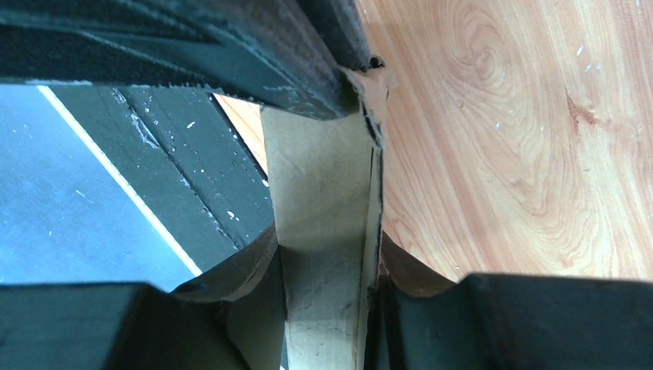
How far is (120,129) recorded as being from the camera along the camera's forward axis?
10.26 inches

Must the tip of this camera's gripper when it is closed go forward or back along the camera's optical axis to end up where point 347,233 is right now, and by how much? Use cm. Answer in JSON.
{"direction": "back", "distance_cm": 4.9}

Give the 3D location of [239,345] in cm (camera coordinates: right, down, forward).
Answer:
(-1.7, 3.3, 6.7)

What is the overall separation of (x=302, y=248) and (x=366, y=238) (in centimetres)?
2.1

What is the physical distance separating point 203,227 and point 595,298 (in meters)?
0.290

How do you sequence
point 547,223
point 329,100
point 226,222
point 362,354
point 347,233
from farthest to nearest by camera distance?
point 226,222, point 547,223, point 362,354, point 347,233, point 329,100

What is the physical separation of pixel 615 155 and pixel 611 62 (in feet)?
0.184

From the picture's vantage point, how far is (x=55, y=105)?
265 millimetres

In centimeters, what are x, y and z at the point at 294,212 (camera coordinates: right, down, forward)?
(-0.9, 0.9, 9.9)

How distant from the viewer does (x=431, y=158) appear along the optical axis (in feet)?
0.732

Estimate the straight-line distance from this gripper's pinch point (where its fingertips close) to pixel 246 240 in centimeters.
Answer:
15.7

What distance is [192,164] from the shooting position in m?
0.265

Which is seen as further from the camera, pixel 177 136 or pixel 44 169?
pixel 44 169

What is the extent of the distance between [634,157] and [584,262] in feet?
0.266

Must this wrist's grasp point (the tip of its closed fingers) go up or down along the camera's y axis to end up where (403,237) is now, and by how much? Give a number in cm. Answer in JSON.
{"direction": "down", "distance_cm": 2.4}

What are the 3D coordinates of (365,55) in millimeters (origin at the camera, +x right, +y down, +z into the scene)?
(9, -27, 68)

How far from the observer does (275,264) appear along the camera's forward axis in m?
0.102

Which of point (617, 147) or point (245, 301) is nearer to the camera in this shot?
point (245, 301)

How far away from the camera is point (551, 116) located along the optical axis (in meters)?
0.195

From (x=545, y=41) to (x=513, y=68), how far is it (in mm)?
20

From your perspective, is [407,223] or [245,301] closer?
[245,301]

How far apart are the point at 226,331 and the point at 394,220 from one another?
20.6cm

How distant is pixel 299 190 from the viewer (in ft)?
0.313

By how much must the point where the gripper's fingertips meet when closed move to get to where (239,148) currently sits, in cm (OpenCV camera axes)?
(-5.8, -4.4, 10.1)

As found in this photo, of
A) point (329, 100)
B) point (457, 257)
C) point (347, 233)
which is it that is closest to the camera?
point (329, 100)

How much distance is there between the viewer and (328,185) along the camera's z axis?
9.3cm

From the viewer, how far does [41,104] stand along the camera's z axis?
0.268 metres
